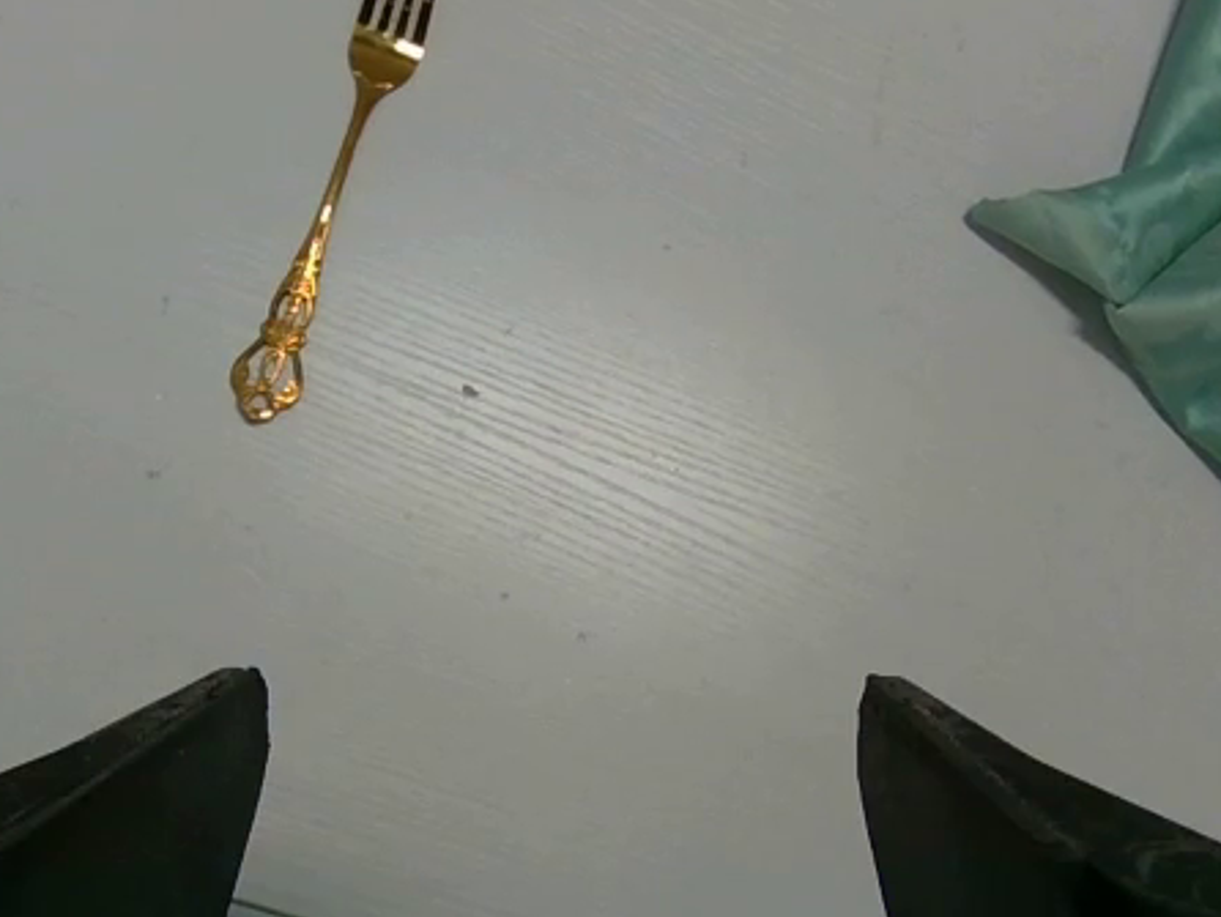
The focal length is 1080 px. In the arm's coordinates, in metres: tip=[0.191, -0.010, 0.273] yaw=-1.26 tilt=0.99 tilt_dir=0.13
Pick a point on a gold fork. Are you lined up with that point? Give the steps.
Gold fork: at (387, 45)
Where the gripper would land if it went straight down: (398, 676)
Gap right in the picture ≈ -0.010 m
Gap up in the picture ≈ 0.243 m
Picture right, in the arm's axes = (cos(yaw), sin(yaw)) = (cos(-1.26), sin(-1.26)) = (0.306, -0.952)
Picture up, in the arm's axes = (-sin(yaw), cos(yaw)) = (0.952, 0.306)
Move = gap right · picture right + gap up · picture up = -0.010 · (0.306, -0.952) + 0.243 · (0.952, 0.306) = (0.228, 0.084) m
New position = tip + move = (0.191, -0.010) + (0.228, 0.084) = (0.419, 0.074) m
Length of the move = √(0.228² + 0.084²) = 0.243 m
Lined up (within 0.02 m)? 0.243 ≥ 0.02, so no
